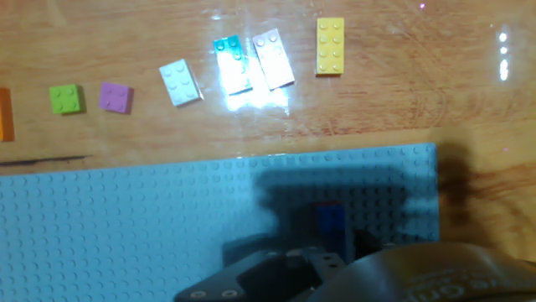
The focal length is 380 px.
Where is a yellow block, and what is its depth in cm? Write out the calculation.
Location: (330, 25)
Edges: (330, 18), (330, 73)
Apparent size = 73 - 18 = 55 px
Actual size ~ 3.2 cm
Distance from the camera = focal length * actual size / apparent size = 380 * 3.2 / 55 = 22.1 cm
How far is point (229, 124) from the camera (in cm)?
24.0
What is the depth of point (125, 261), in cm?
24.2
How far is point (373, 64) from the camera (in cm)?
23.8
